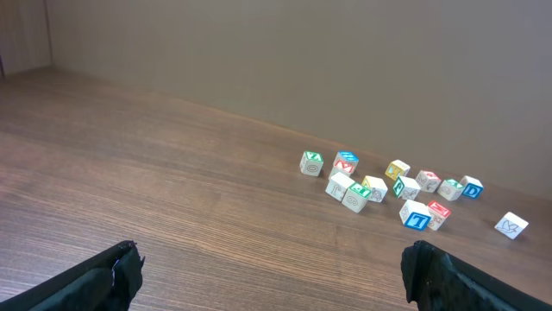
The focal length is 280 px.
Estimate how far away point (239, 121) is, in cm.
58.7
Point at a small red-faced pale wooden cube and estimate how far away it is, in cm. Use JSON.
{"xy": [440, 212], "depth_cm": 42.0}
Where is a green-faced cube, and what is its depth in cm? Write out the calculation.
Position in the image: (311, 163)
Edge pixels: (308, 175), (314, 152)
Size in the image = sqrt((314 - 308)^2 + (175 - 152)^2) = 24 px
True size ≈ 3.9 cm
Depth = focal length * true size / size in the image = 280 * 3.9 / 24 = 45.5 cm
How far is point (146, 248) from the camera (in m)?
0.280
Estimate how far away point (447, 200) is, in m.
0.520
